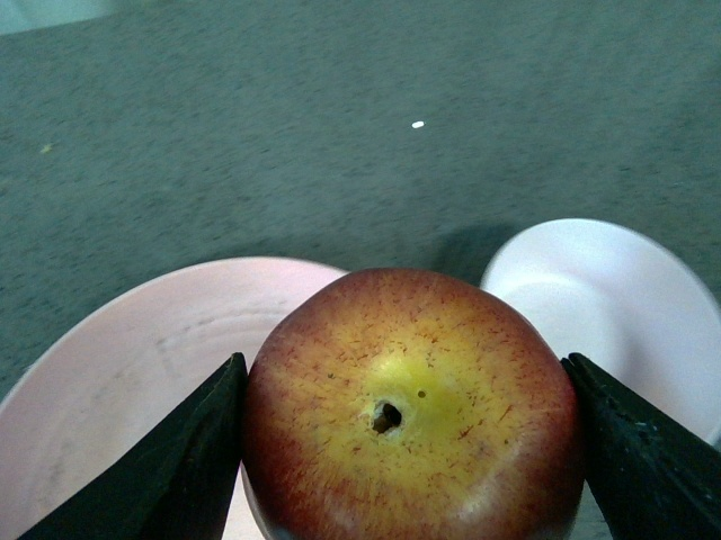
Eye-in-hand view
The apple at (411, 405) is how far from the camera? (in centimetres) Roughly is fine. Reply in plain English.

Along the camera's viewing axis, the apple at (411, 405) is 8 centimeters out.

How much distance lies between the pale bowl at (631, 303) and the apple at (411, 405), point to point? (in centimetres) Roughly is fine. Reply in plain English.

Measured point to point, the pale bowl at (631, 303) and the apple at (411, 405) are 21 centimeters apart.

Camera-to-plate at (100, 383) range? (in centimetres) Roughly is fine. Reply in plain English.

From where the picture was taken, the plate at (100, 383) is about 21 centimeters away.

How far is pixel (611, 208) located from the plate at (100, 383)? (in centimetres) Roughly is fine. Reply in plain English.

The Euclidean distance from pixel (611, 208) to the plate at (100, 383) measures 31 centimeters.

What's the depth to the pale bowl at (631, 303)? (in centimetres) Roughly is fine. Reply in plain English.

Looking through the camera, the pale bowl at (631, 303) is about 24 centimeters away.

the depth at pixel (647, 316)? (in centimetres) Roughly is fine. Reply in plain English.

In this image, the depth of pixel (647, 316) is roughly 23 centimeters.

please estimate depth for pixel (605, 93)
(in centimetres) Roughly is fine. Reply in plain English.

Pixel (605, 93) is at a depth of 34 centimeters.

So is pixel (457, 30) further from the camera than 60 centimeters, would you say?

no

